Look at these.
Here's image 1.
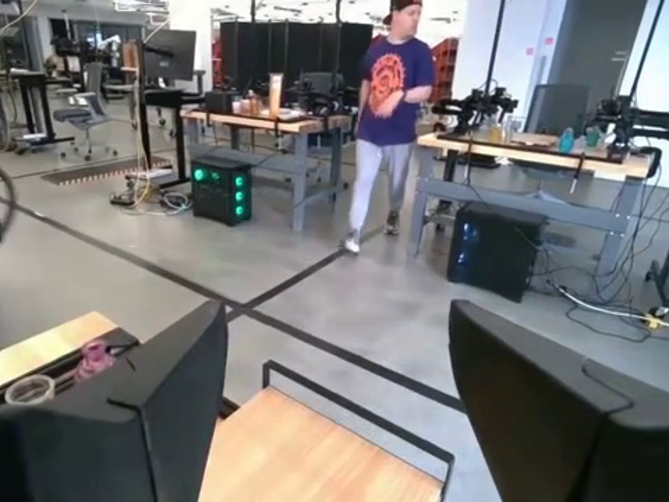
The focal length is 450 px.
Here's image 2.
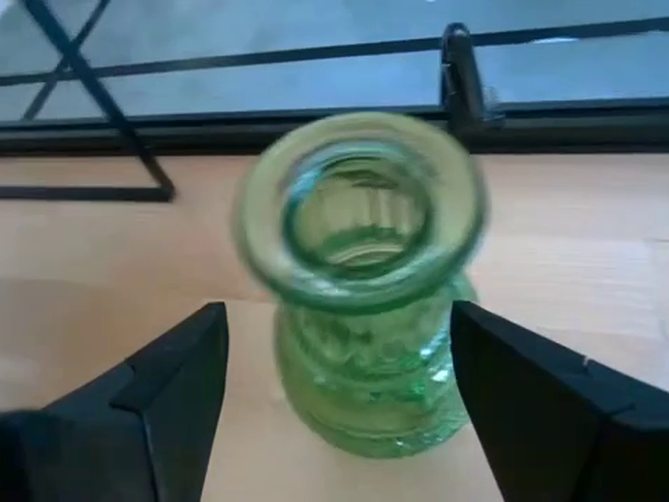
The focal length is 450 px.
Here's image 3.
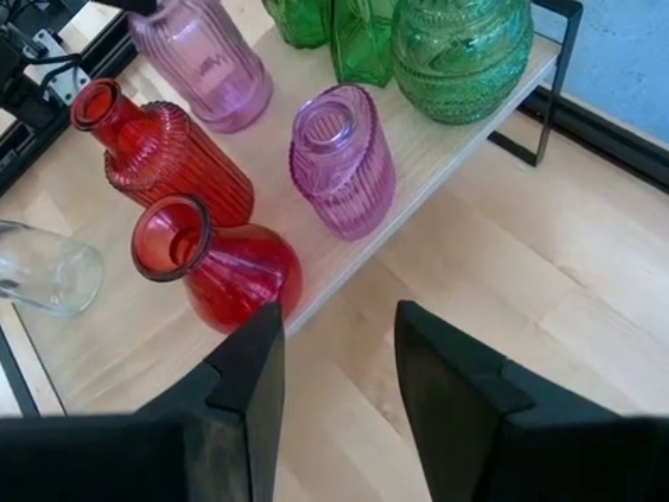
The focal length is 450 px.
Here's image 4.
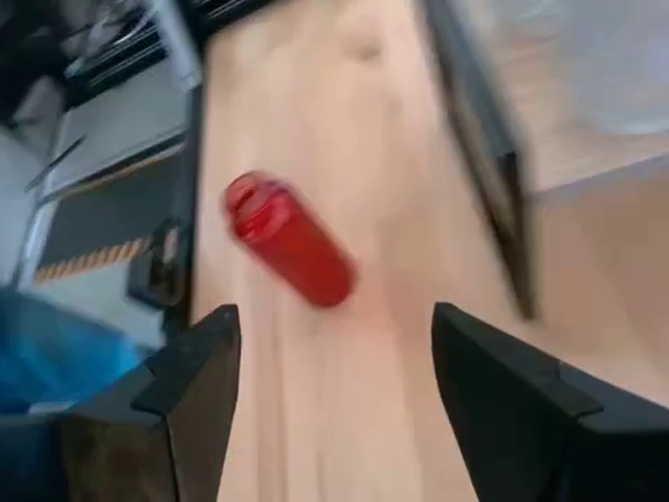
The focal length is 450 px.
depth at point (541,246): 0.34 m
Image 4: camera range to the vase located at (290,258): 0.31 m
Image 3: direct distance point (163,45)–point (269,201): 0.12 m
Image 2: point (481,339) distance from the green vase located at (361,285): 0.03 m
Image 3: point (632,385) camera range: 0.35 m
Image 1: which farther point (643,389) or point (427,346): point (427,346)
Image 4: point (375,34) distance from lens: 0.51 m
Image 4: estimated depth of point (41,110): 2.72 m
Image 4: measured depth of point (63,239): 2.01 m
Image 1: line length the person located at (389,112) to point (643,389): 2.95 m
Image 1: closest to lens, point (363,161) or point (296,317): point (296,317)
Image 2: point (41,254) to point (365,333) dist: 0.24 m
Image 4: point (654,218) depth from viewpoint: 0.32 m
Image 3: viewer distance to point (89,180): 0.57 m
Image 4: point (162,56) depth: 0.65 m
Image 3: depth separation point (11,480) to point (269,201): 0.28 m
